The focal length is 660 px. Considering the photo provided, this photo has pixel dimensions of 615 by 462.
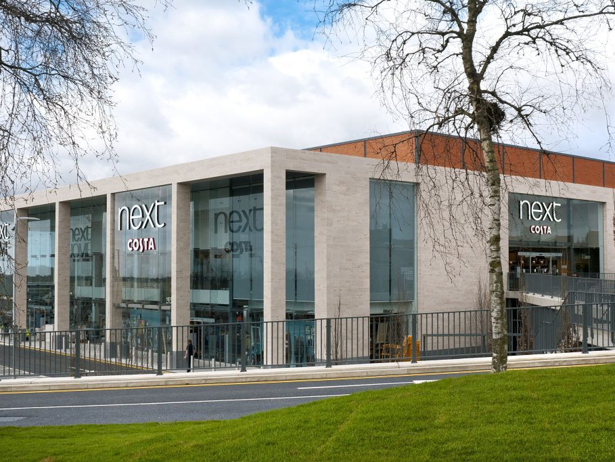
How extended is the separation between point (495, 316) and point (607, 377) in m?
2.57

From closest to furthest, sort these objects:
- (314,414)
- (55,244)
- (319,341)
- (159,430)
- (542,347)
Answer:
(314,414) → (159,430) → (542,347) → (319,341) → (55,244)

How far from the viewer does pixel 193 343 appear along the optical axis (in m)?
25.4

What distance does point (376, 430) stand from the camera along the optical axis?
688 centimetres

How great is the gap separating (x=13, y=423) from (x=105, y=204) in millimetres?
28343

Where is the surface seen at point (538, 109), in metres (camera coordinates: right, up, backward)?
(3.70, 1.95, -10.65)

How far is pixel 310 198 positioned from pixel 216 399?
51.6 feet

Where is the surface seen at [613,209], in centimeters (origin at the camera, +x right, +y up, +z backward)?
(1986, 138, -4319)

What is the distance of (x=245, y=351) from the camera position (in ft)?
52.6

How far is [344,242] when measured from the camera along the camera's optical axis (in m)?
27.5

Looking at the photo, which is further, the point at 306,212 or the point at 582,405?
the point at 306,212

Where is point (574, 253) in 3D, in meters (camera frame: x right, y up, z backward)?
(16.61, -1.37, -41.36)

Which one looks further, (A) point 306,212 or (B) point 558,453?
(A) point 306,212

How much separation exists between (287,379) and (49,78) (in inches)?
374

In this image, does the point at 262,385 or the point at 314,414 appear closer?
the point at 314,414

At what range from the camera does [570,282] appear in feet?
97.4

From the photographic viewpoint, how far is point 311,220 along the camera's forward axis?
2761 centimetres

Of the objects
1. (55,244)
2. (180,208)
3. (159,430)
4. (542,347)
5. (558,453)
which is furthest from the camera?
(55,244)

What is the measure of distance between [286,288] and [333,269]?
211 centimetres

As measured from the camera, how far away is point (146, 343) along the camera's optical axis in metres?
19.5

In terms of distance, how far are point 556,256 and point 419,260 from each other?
1374cm

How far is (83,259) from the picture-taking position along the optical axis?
39292 millimetres

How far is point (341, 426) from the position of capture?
7.13m
